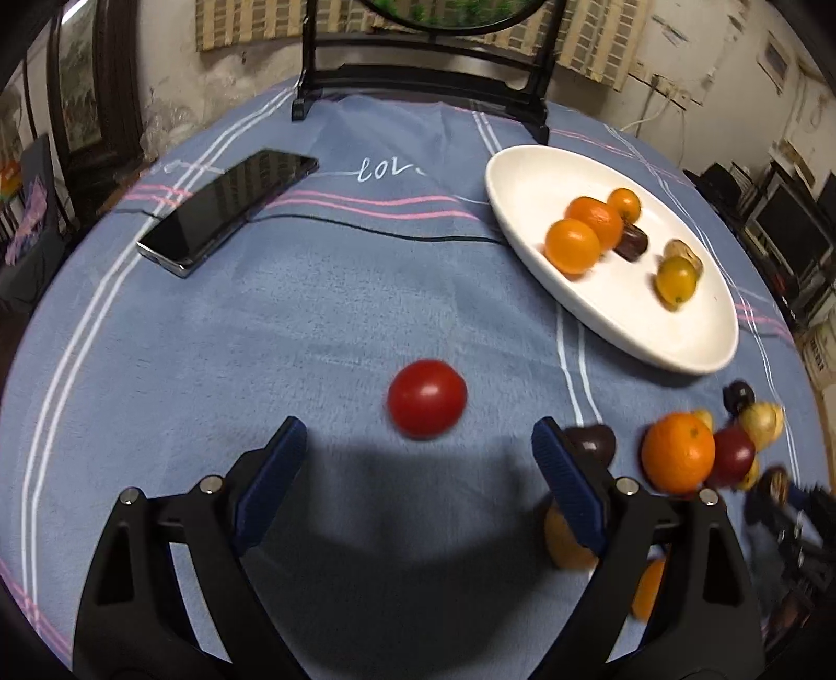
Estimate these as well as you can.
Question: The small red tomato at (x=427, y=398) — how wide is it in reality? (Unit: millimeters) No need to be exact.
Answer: Approx. 33 mm.

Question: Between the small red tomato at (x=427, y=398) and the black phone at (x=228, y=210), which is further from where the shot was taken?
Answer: The black phone.

